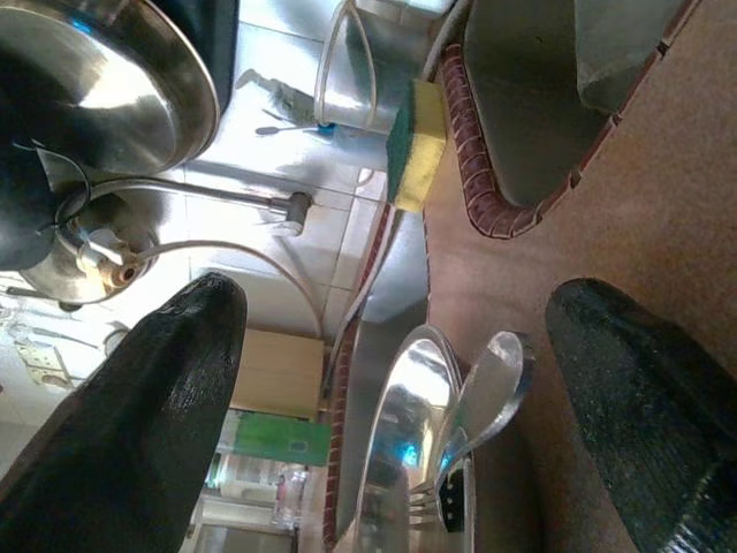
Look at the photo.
Which is further into the scene, the spot at [223, 402] or the spot at [471, 50]? Answer: spot at [471, 50]
Which is further into the scene, the spot at [321, 219] or the spot at [0, 115]? Answer: spot at [321, 219]
Which is further into the scene, the spot at [404, 27] or the spot at [13, 327]? Answer: spot at [13, 327]
How much distance separates the camera from the spot at [331, 298] in cm? Answer: 78.4
Please estimate how far the spot at [13, 327] lies from the spot at [471, 50]. (in cm) Answer: 94.6
